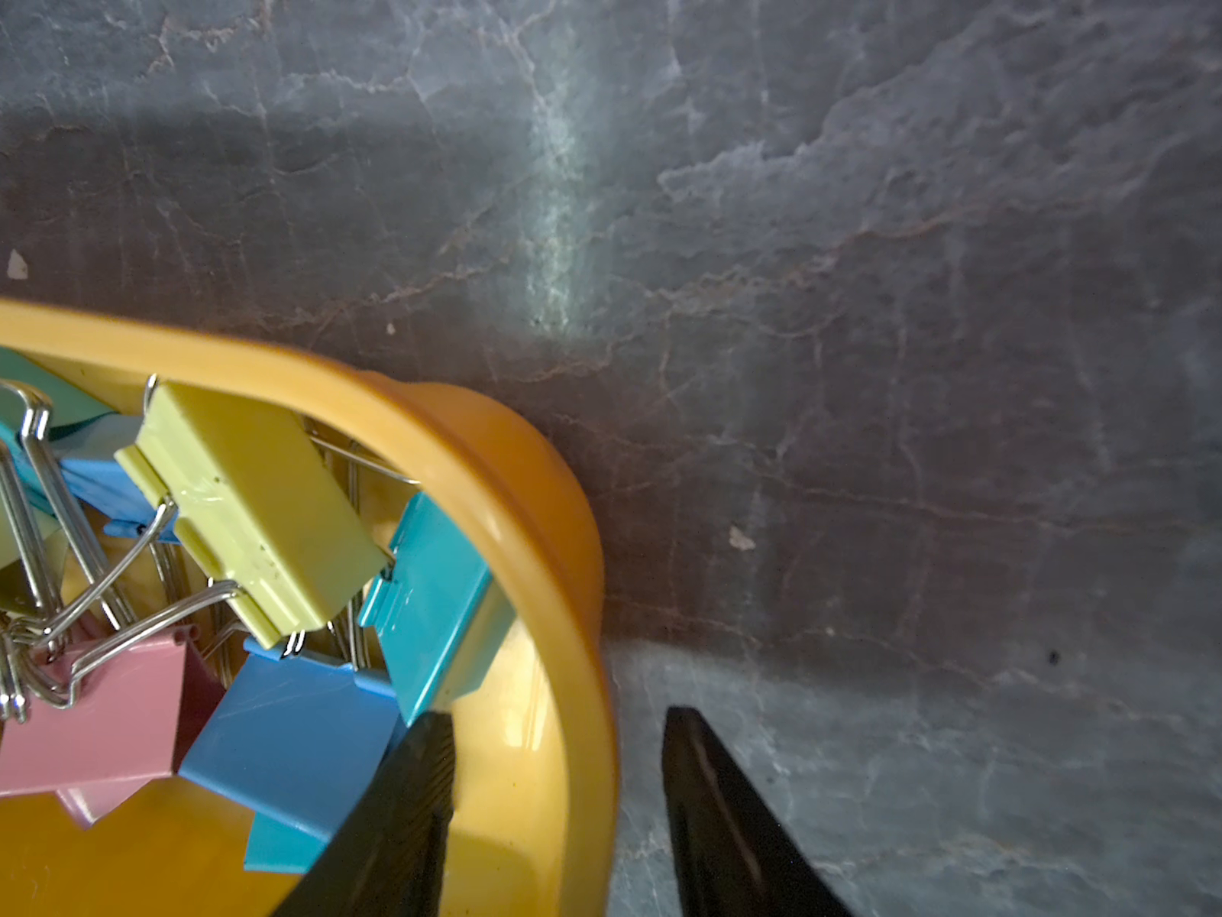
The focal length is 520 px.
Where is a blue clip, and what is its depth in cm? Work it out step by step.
Location: (435, 606)
Edges: (390, 547), (474, 689)
Size in pixels = √((474 − 390)² + (689 − 547)²) = 165 px
Actual size ≈ 3.7 cm
Distance from the camera = focal length × actual size / size in pixels = 520 × 3.7 / 165 = 11.7 cm
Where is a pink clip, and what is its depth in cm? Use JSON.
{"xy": [89, 753], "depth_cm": 12.7}
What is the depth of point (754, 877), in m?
0.061
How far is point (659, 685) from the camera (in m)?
0.127
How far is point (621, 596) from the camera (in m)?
0.125
